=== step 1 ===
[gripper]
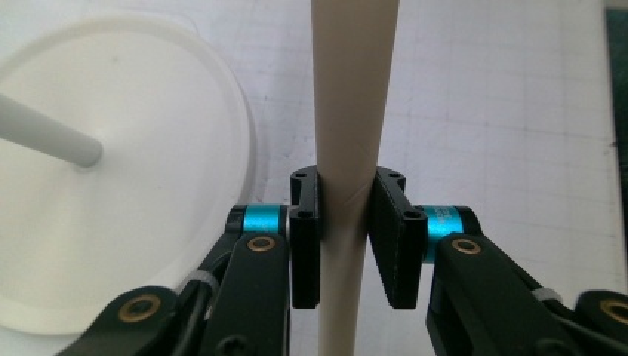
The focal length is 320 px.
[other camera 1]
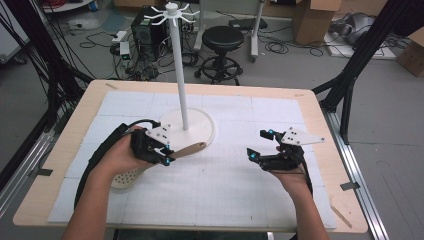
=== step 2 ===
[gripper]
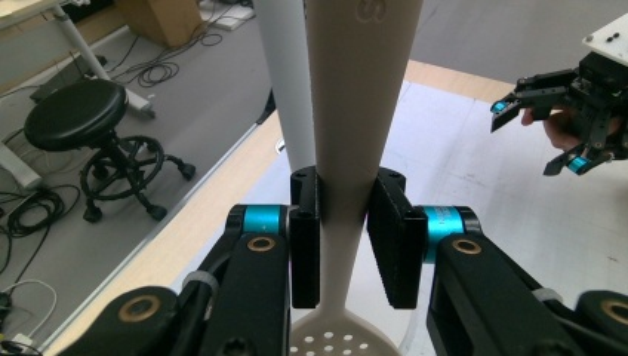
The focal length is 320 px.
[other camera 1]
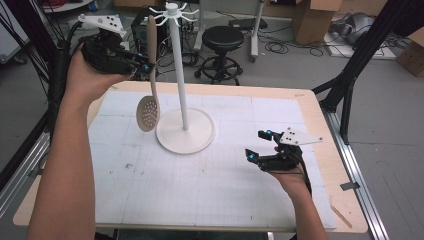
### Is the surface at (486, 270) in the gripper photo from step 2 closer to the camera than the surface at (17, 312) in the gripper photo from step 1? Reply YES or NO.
YES

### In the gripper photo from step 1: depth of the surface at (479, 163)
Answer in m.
around 0.196 metres

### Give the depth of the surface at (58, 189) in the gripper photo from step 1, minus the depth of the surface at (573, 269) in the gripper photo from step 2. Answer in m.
-0.199 metres

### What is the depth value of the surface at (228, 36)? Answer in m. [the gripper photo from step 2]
around 2.051 metres

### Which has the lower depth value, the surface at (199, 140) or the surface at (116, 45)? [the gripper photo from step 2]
the surface at (199, 140)

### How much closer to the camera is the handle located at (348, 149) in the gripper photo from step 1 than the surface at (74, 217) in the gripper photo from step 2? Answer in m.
1.249 metres

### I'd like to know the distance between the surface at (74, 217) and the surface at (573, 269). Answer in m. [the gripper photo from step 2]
around 1.618 metres

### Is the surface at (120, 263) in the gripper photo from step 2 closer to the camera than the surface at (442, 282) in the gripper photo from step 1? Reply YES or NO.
NO

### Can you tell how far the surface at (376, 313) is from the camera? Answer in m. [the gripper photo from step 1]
around 0.177 metres

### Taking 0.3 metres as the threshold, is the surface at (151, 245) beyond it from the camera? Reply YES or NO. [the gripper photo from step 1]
NO

